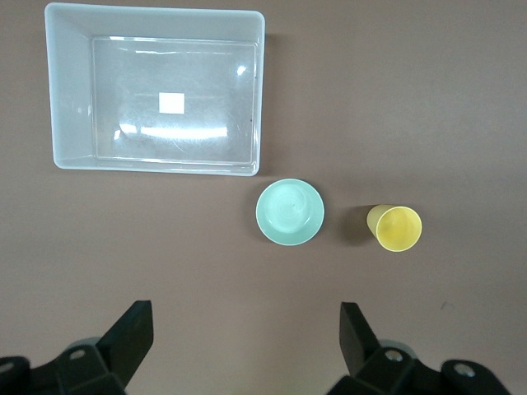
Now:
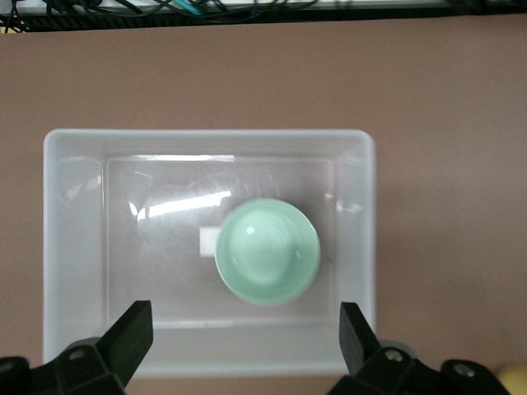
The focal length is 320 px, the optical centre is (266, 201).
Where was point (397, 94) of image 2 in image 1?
out of view
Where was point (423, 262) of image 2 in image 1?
[323, 128]
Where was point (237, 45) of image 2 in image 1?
out of view
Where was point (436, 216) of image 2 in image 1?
[335, 94]
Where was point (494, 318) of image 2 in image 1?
[373, 173]
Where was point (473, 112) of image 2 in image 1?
[371, 12]
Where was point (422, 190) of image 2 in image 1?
[326, 73]
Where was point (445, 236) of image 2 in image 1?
[341, 110]
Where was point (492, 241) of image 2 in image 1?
[377, 116]
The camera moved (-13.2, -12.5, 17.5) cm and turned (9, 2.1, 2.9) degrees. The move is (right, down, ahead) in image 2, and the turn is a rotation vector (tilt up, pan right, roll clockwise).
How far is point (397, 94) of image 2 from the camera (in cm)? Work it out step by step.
In image 1: out of view, so can't triangulate
Estimated depth ≈ 42.4 cm
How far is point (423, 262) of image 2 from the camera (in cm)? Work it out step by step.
In image 1: (323, 128)
Lens distortion: small
With the camera's turn undone = (323, 128) rotated by (-9, -2.1, -2.9) degrees = (307, 177)
Parallax in x = 307 − 423 = -116 px
Pixels from centre = 307 − 266 = 41 px
Depth = (focal length × move right − pixels from centre × move ahead) ÷ parallax = (320 × (-13.2) − 41 × 17.5) ÷ (-116) = (-4224 − 717.5) ÷ (-116) = -4941.5 ÷ (-116) = 42.6 cm
